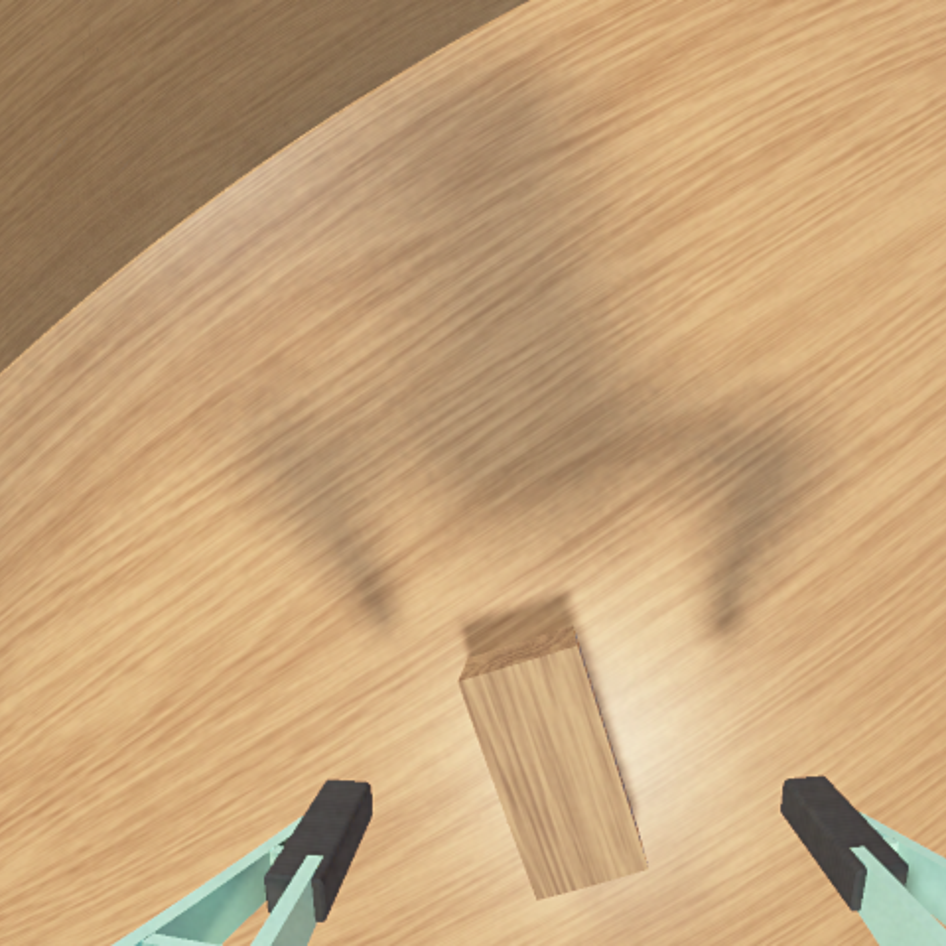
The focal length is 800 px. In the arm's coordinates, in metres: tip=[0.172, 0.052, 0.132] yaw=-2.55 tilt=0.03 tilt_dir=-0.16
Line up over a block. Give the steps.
Block: pixel (552, 763)
Spot straight below the gripper: (573, 741)
Error right in the picture ≈ -0.004 m
Error up in the picture ≈ -0.006 m
Picture right, in the arm's axes = (cos(yaw), sin(yaw)) = (cos(-2.55), sin(-2.55)) = (-0.830, -0.558)
Picture up, in the arm's axes = (-sin(yaw), cos(yaw)) = (0.558, -0.830)
Move = error right × picture right + error up × picture up = -0.004 × (-0.830, -0.558) + (-0.006) × (0.558, -0.830) = (0.000, 0.007) m
Target = tip + move = (0.172, 0.052) + (0.000, 0.007) = (0.172, 0.059) m
Length of the move = √(0.000² + 0.007²) = 0.007 m
Lined up before moving (within 0.02 m)? 0.007 < 0.02, so yes
